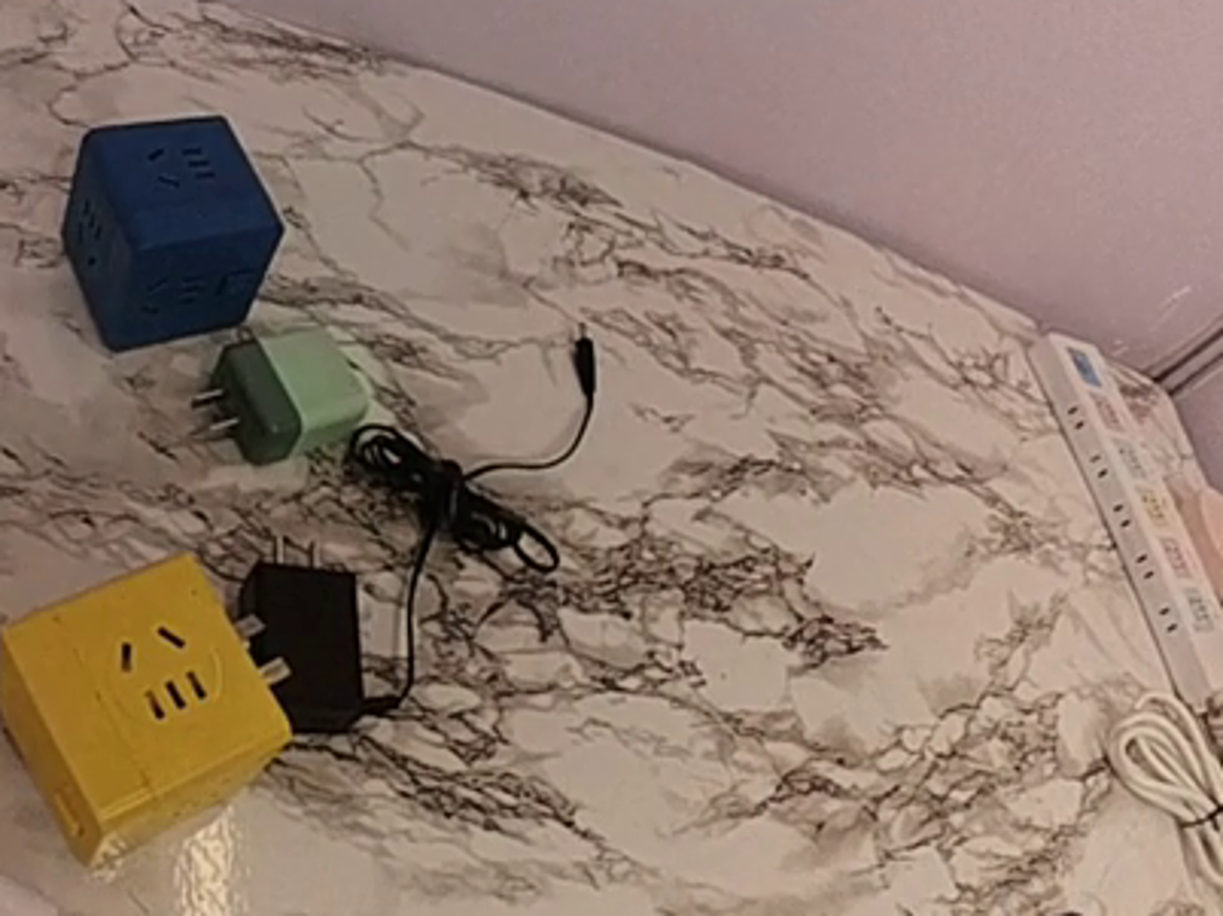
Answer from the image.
Q1. If a point cloud filter discards everything nearer than a cutoff distance, which of the yellow cube socket near (x=132, y=698) or the green adapter could survive while the other is cut?
A1. the green adapter

Q2. With y measured upward from the image's bottom edge, is the y of the green adapter greater than the y of the blue cube socket near (x=174, y=226)?
A2. no

Q3. The black plug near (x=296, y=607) would fall on which page of a book spread, left or right, if the image is printed mirrored?
A3. right

